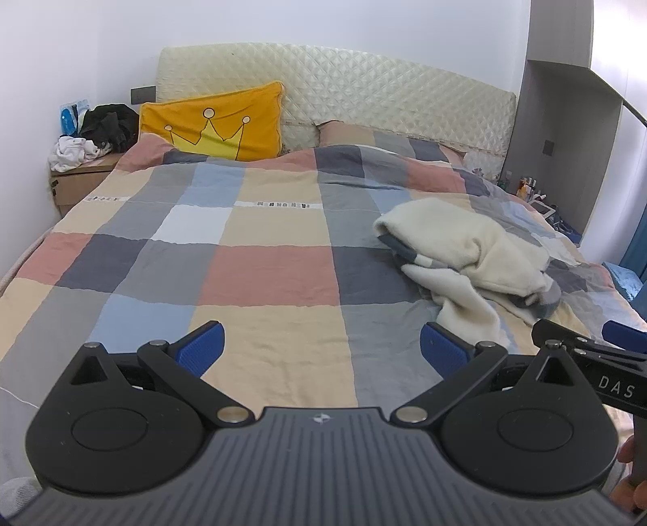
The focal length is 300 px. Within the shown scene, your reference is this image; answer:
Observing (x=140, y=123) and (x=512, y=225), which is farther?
(x=140, y=123)

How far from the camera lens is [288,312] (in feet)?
1.49

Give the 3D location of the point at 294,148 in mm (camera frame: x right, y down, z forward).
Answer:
(-132, -464, 1276)

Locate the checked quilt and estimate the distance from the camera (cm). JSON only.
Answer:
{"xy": [259, 259], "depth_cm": 56.8}

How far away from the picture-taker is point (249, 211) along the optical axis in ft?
2.43

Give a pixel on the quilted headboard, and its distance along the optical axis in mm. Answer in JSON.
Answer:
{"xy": [364, 89], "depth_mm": 1187}

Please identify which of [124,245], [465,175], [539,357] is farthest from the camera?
[465,175]

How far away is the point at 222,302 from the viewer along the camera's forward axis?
1.498 ft

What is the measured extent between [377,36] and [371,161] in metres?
0.71

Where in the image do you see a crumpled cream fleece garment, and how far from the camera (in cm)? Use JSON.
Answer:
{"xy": [469, 251], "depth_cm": 56.2}

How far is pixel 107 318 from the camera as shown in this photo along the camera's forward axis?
0.39 meters

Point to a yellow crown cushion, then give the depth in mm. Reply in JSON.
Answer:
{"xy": [214, 126], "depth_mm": 1080}

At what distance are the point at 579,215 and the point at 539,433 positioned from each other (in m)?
1.78

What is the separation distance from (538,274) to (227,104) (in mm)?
1197

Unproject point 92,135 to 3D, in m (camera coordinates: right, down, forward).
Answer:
(-1.086, -0.552, 1.017)

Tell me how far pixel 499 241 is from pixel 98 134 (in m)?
1.58

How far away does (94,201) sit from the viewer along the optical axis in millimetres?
709

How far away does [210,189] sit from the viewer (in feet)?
2.75

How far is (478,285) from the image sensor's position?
21.41 inches

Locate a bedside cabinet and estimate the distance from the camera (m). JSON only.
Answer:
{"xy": [77, 182], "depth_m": 0.971}

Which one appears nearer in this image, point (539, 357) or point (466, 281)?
point (539, 357)

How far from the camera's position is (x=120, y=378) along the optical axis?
2.52 inches
